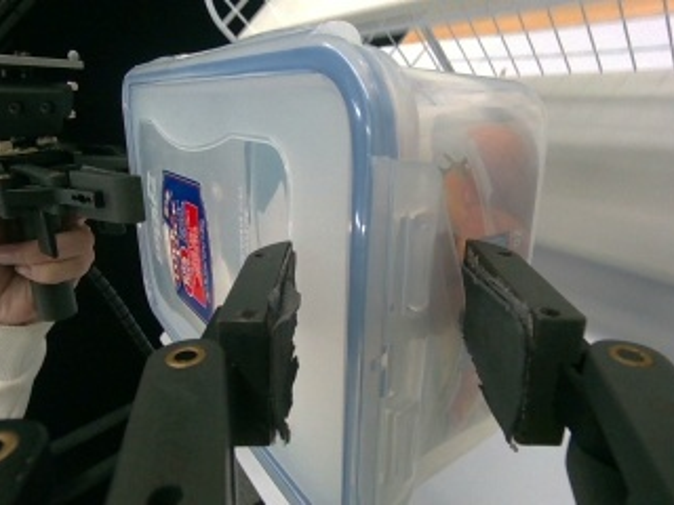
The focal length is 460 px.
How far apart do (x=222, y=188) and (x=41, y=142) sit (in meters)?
0.188

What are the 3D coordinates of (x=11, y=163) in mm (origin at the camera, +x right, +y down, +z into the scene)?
(-184, -51, 258)

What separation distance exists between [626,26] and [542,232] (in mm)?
170

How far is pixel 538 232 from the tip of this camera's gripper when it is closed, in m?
0.245

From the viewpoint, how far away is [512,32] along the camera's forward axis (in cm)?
40.6

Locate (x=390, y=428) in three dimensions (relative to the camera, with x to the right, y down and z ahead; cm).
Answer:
(1.1, 3.7, 9.7)

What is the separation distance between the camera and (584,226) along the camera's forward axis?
0.297 m

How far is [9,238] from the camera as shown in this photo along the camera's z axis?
300 millimetres

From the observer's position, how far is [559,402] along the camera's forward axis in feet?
0.242

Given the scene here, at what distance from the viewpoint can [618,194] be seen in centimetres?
29.3

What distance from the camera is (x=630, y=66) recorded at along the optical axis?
1.105ft

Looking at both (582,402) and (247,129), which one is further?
(247,129)

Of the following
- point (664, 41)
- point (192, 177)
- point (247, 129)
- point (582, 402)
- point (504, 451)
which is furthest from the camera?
point (664, 41)

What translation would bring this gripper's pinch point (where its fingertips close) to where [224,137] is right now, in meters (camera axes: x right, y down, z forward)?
(-0.051, -0.048, 0.054)

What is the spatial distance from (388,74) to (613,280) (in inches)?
10.14

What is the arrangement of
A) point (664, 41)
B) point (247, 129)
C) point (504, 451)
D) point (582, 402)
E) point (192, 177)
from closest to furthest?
point (582, 402), point (247, 129), point (192, 177), point (504, 451), point (664, 41)

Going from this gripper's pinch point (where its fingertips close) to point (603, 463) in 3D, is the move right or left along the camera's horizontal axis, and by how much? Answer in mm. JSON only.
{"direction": "right", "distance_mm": 28}

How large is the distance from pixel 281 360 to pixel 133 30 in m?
1.165

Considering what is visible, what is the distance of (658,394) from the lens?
0.198ft

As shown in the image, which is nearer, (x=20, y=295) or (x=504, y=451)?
(x=504, y=451)

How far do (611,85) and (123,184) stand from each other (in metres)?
0.346

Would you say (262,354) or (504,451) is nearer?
(262,354)

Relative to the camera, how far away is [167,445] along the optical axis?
2.04 inches

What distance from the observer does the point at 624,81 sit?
0.336 metres

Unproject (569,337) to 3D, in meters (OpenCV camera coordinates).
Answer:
(0.037, 0.013, 0.072)

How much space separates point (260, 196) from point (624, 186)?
0.846 ft

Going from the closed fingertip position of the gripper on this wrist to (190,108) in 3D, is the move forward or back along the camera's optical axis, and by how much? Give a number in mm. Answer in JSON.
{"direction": "forward", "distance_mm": 74}
